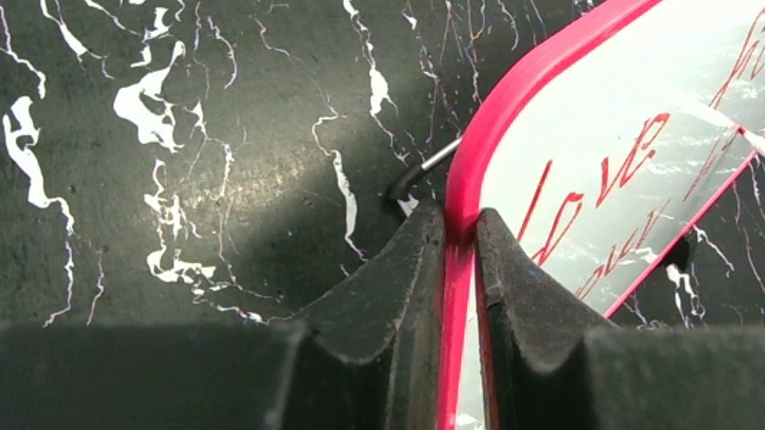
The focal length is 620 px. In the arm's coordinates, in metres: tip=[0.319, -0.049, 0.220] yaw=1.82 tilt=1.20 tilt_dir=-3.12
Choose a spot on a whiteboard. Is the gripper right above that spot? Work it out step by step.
Whiteboard: pixel (591, 156)
Going straight down, the gripper lands at: (269, 262)
Gap right in the picture ≈ 0.048 m
Gap up in the picture ≈ 0.022 m
Picture right, in the arm's axes = (cos(yaw), sin(yaw)) = (cos(1.82), sin(1.82)) = (-0.247, 0.969)
Picture up, in the arm's axes = (-sin(yaw), cos(yaw)) = (-0.969, -0.247)
Move = gap right × picture right + gap up × picture up = 0.048 × (-0.247, 0.969) + 0.022 × (-0.969, -0.247) = (-0.033, 0.041) m
Target = tip + move = (0.319, -0.049) + (-0.033, 0.041) = (0.286, -0.008) m
Length of the move = √((-0.033)² + 0.041²) = 0.053 m
Lined up (within 0.02 m)? 0.053 ≥ 0.02, so no
